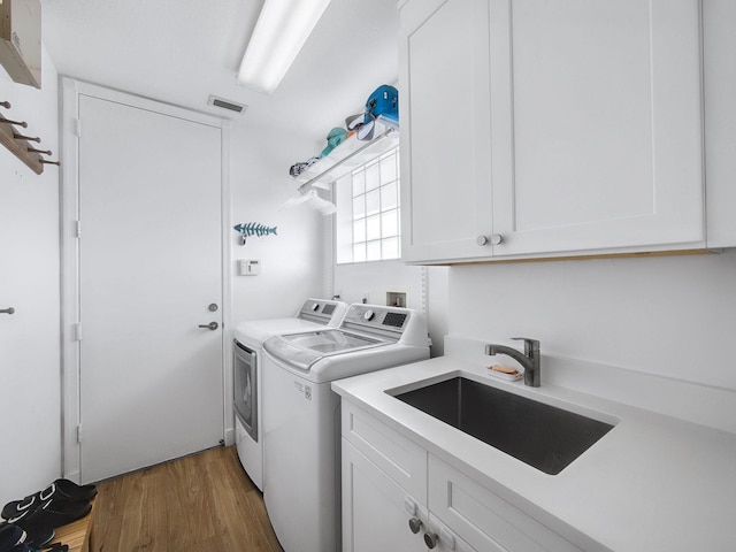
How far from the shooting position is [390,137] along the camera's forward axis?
1593mm

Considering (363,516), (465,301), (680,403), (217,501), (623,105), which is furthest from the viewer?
(217,501)

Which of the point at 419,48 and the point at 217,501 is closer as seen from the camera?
the point at 419,48

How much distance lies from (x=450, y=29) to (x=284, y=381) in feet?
5.20

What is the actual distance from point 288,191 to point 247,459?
203cm

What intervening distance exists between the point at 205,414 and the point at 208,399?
4.3 inches

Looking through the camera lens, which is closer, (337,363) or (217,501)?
(337,363)

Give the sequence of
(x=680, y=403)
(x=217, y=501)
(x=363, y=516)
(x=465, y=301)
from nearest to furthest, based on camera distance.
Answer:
(x=680, y=403) → (x=363, y=516) → (x=465, y=301) → (x=217, y=501)

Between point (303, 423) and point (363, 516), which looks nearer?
point (363, 516)

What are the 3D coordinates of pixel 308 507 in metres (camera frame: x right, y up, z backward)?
(-0.24, -0.94, -1.26)

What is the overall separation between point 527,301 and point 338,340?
980 mm

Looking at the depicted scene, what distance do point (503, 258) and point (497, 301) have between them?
16.8 inches

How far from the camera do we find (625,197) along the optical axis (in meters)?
0.73

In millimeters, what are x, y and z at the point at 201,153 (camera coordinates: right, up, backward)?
(-1243, 916, -2314)

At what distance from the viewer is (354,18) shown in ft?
4.87

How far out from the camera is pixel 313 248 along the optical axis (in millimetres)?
2814

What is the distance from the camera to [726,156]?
60cm

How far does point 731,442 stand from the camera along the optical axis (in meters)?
0.77

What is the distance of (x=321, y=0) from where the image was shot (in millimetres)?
1321

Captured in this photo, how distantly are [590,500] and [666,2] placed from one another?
102cm

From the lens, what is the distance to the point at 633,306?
3.22ft

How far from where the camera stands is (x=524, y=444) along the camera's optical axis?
1.15 metres

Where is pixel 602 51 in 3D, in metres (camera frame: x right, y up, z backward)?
(0.58, 0.55, -0.76)
